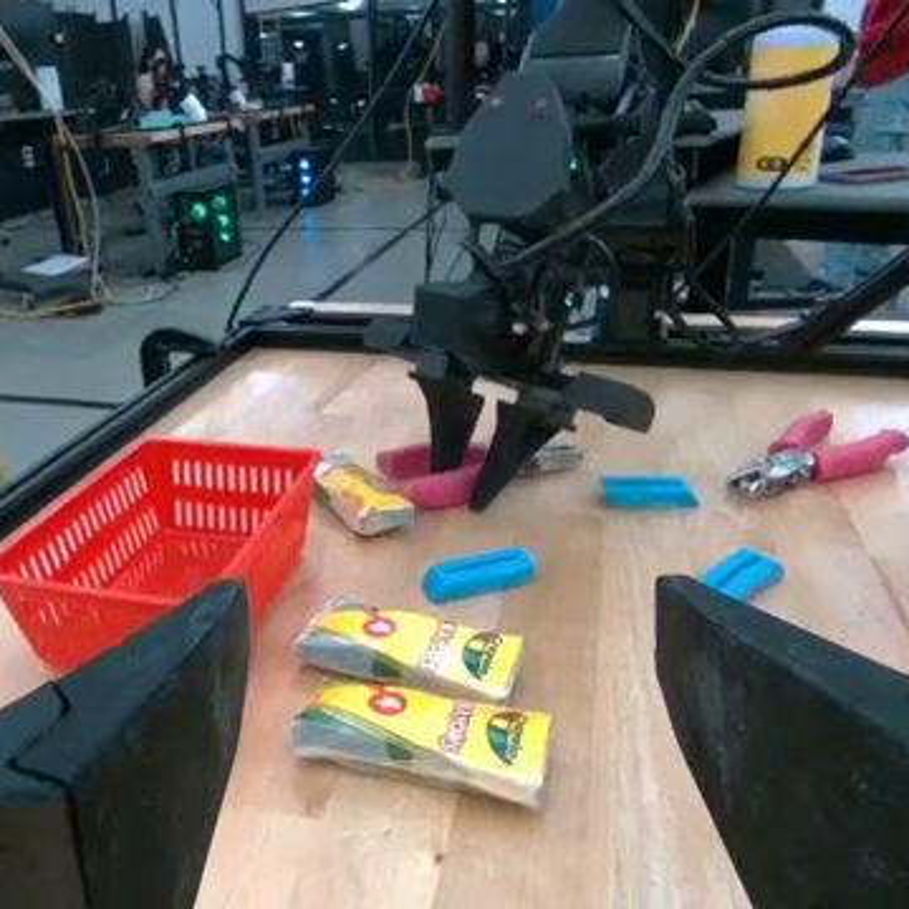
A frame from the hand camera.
For the red basket at x=188, y=518 to get to the yellow crayon pack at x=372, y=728, it must be dragged across the image to the right.
Given the location of the blue eraser at x=501, y=569, the move that brings the yellow crayon pack at x=372, y=728 there in camera terms is 66 mm to the right, 44 mm up and 115 mm forward.
The answer for where the yellow crayon pack is vertically in the image relative to the red basket at x=188, y=518 is down.
the depth move for the yellow crayon pack to reach the red basket at x=188, y=518, relative to the camera, is farther
